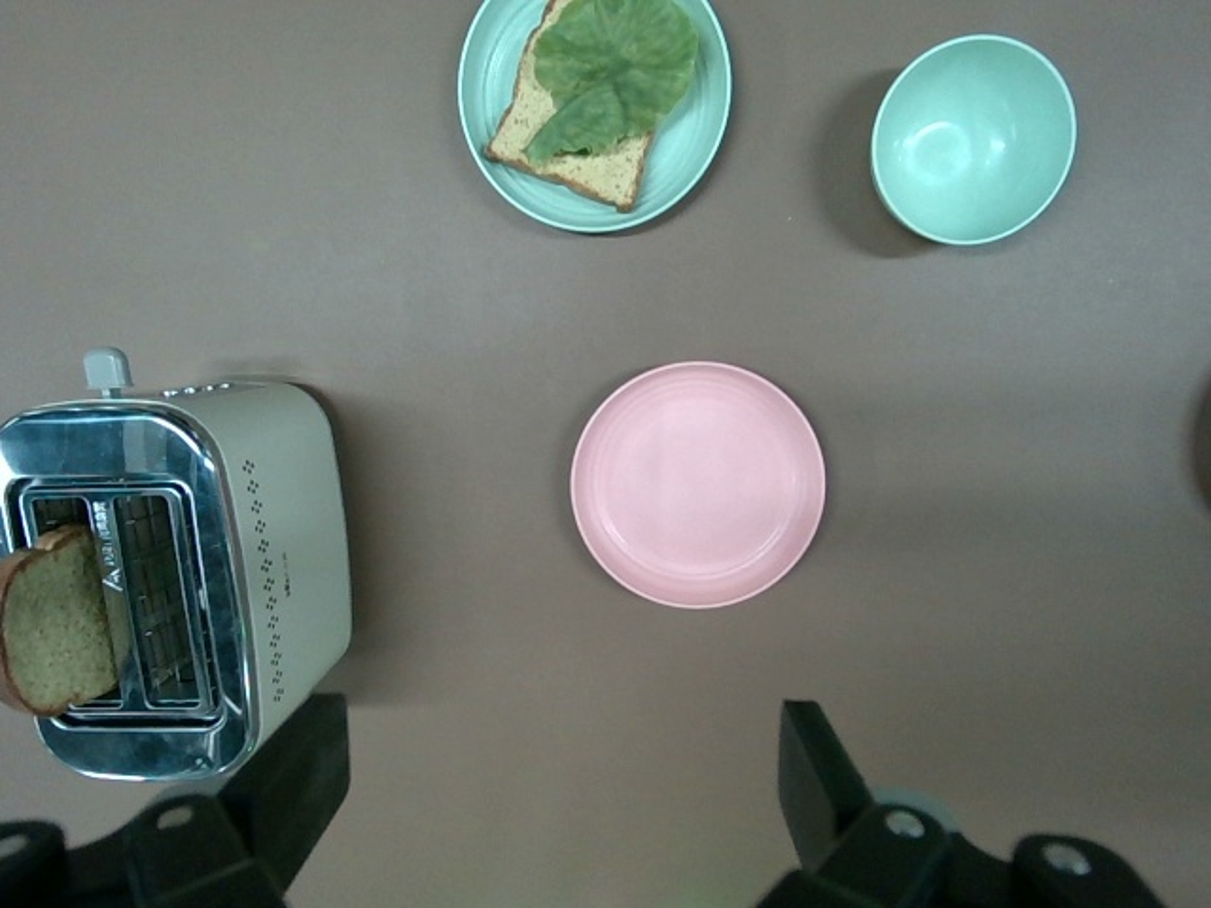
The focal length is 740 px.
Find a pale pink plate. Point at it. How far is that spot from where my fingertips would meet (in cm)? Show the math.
Where the fingertips would meet: pixel (565, 739), depth ~ 16.4 cm
Pale pink plate: pixel (699, 485), depth ~ 59.8 cm
Forward = object depth - fingertip depth = 59.8 - 16.4 = 43.4 cm
Right of the fingertips ~ 8.2 cm
Down from the fingertips ~ -4.4 cm
Total distance = sqrt(forward**2 + right**2 + down**2) = sqrt(43.4**2 + 8.2**2 + (-4.4)**2) = 44.4 cm
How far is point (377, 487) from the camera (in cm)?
61.5
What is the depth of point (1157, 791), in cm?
62.2
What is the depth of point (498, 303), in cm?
58.3
